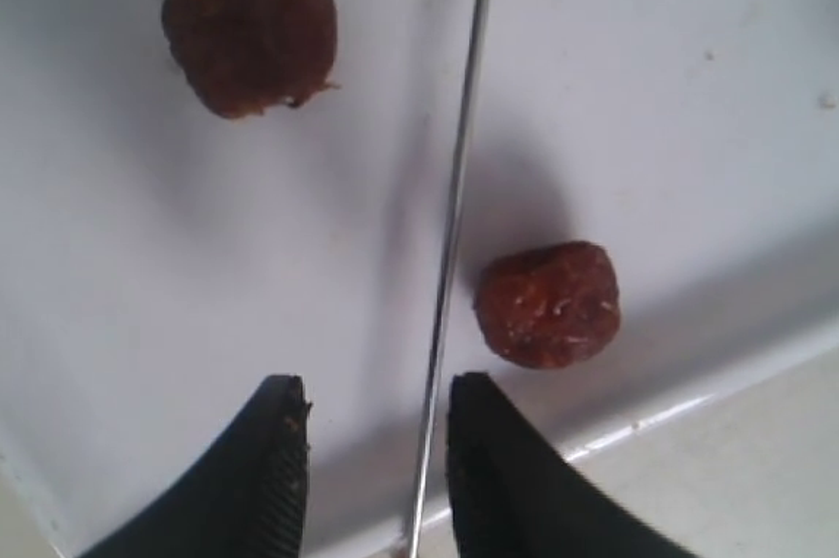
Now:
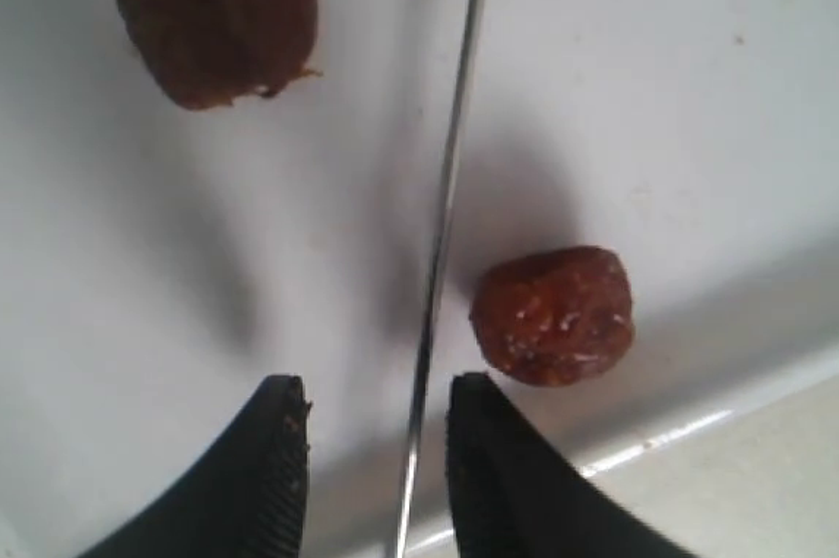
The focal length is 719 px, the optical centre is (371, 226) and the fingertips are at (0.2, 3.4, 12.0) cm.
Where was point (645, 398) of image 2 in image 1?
[632, 378]
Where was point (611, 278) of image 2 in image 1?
[599, 269]
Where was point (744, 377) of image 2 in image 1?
[723, 361]
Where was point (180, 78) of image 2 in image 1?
[219, 91]
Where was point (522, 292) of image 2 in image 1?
[520, 282]
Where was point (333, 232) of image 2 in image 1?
[351, 230]
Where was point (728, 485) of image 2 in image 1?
[712, 467]
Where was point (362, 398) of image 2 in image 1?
[379, 382]
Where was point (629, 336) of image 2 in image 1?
[616, 321]
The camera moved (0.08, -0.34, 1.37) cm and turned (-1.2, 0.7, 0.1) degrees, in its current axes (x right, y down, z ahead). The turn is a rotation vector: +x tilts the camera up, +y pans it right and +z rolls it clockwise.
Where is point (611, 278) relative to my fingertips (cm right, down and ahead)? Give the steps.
Match in image 1: (599, 269)
Lens distortion: small
With the camera's turn undone = (599, 269) rotated by (1.2, -0.7, -0.1) degrees = (589, 253)
Parallax in y = 253 - 278 = -25 px
Pixels from centre = 253 - 226 = 27 px
Depth = (focal length · move down - pixels from centre · move ahead) / parallax = (719 · (-0.34) - 27 · 1.37) / (-25) = (-244.46 - 36.99) / (-25) = -281.45 / (-25) = 11.3 cm
Right of the camera = (x - centre x) · depth / focal length = (611 - 371) · 11.3 / 719 = 3.8 cm
Down from the camera = (y - centre y) · depth / focal length = (278 - 226) · 11.3 / 719 = 0.8 cm
Offset = (right, down, depth) - fingertips = (3.8, 0.8, 11.3) - (0.2, 3.4, 12.0) = (3.6, -2.6, -0.7) cm
Is that point where the fingertips would close? no
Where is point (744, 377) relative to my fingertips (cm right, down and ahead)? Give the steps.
Match in image 1: (723, 361)
Lens distortion: small
With the camera's turn undone = (723, 361) rotated by (1.2, -0.7, -0.1) degrees = (711, 344)
Parallax in x = 711 - 744 = -33 px
Pixels from centre = 711 - 371 = 340 px
Depth = (focal length · move right - pixels from centre · move ahead) / parallax = (719 · 0.08 - 340 · 1.37) / (-33) = (57.52 - 465.8) / (-33) = -408.28 / (-33) = 12.4 cm
Right of the camera = (x - centre x) · depth / focal length = (744 - 371) · 12.4 / 719 = 6.4 cm
Down from the camera = (y - centre y) · depth / focal length = (377 - 226) · 12.4 / 719 = 2.6 cm
Offset = (right, down, depth) - fingertips = (6.4, 2.6, 12.4) - (0.2, 3.4, 12.0) = (6.2, -0.8, 0.4) cm
Is that point where the fingertips would close? no
